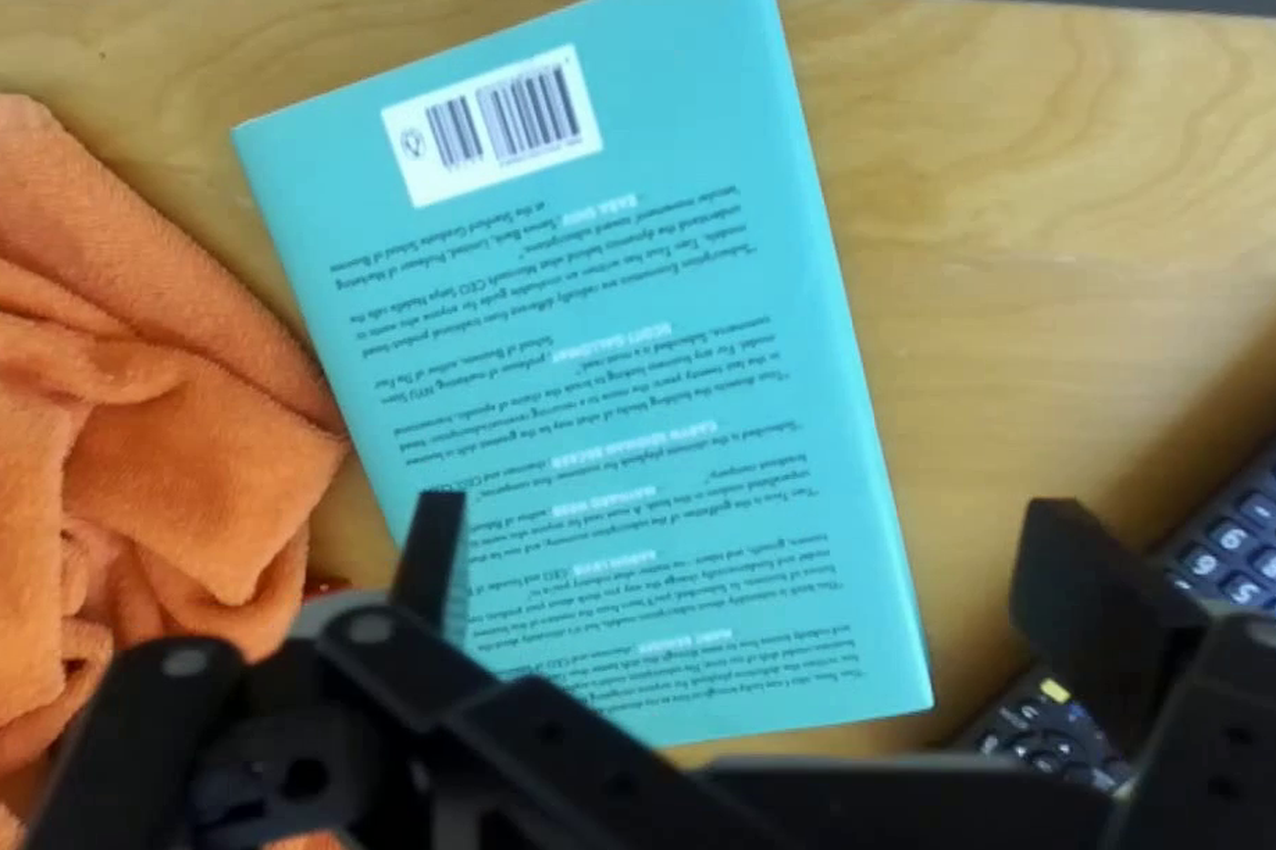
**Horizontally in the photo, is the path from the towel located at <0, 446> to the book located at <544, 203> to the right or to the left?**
right

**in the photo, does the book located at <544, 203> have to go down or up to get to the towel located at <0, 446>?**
down

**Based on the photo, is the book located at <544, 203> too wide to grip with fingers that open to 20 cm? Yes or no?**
no

